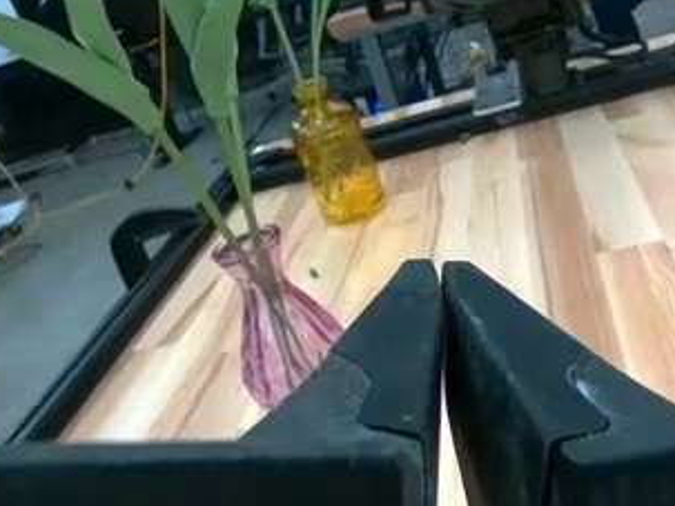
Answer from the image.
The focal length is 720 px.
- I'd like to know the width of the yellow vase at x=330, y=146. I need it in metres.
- 0.059m
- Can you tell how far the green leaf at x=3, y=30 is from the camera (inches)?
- 11.0in
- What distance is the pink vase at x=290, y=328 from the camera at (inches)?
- 14.8in
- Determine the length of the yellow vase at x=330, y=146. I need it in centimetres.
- 13.0cm
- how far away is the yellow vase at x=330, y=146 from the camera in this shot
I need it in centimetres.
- 63.4cm
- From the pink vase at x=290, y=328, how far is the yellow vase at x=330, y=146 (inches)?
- 11.0in
